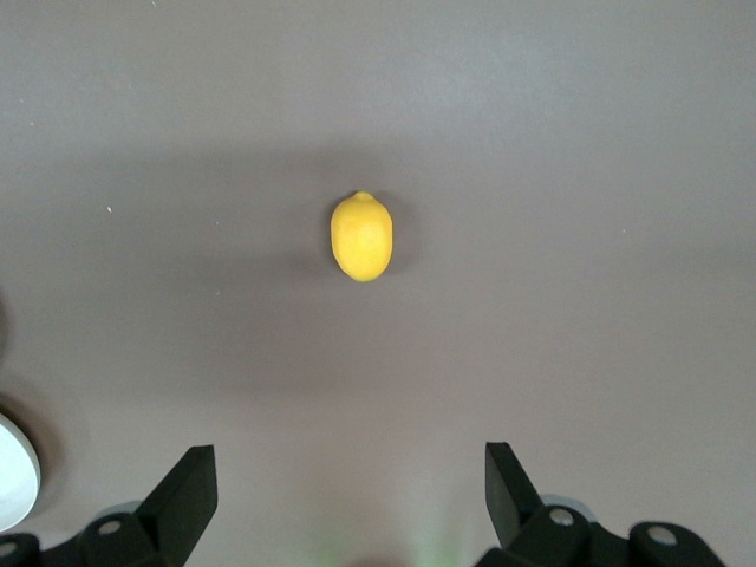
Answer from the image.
Gripper aimed at the lemon, within 5 centimeters? Answer: No
how far is the lemon in front of gripper along the direction its pointing
Answer in cm. Digits only. Answer: 29.4
